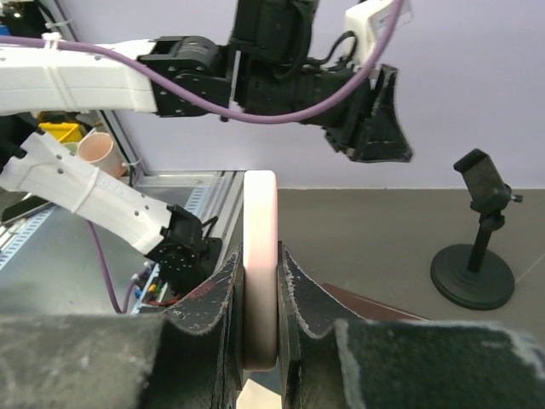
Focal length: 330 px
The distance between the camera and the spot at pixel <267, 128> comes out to 27 inches.
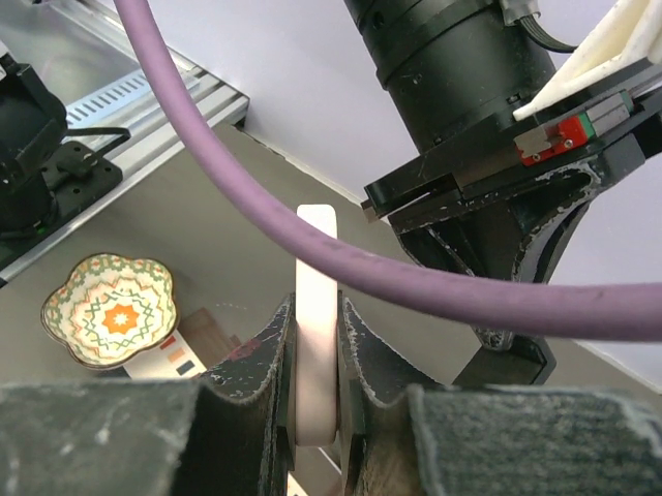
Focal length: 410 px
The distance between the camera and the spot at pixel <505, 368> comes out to 8 inches.
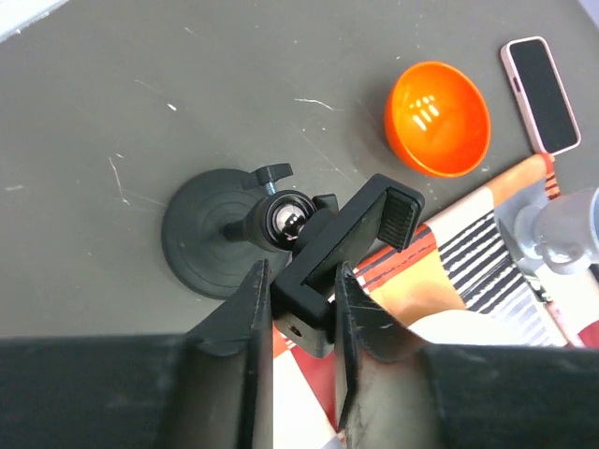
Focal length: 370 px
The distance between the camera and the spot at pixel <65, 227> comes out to 11 inches.
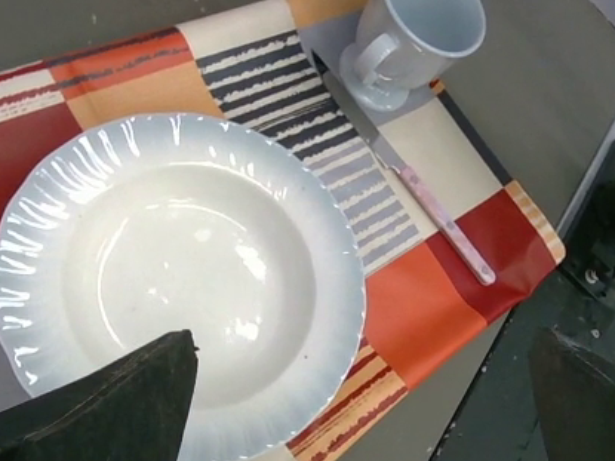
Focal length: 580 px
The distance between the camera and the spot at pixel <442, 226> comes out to 18 inches.
